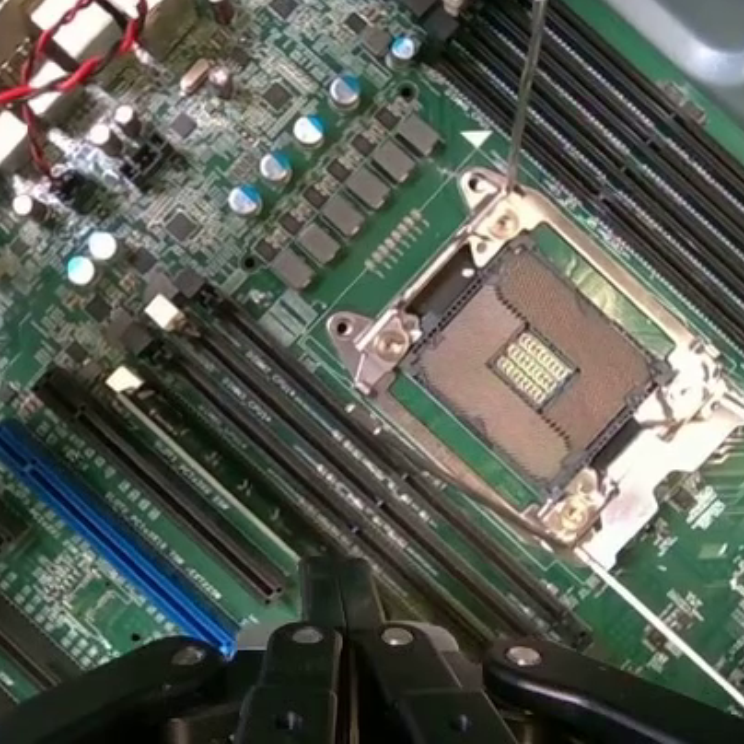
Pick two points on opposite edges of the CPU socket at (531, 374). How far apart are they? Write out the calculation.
Real span ≈ 7.9 cm
Endpoints: (438, 474), (629, 272)
Span in pixels = √((629 - 438)² + (474 - 272)²) = 278 px
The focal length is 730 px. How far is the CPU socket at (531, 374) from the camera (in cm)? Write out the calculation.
Distance = focal length · real span / span in pixels = 730 · 7.9 / 278 = 20.7 cm
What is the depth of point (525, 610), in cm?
20.4
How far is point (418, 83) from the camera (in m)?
0.21
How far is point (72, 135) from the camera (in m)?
0.21
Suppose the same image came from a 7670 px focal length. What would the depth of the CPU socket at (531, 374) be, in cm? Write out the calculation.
Distance = focal length · real span / span in pixels = 7670 · 7.9 / 278 = 218.0 cm
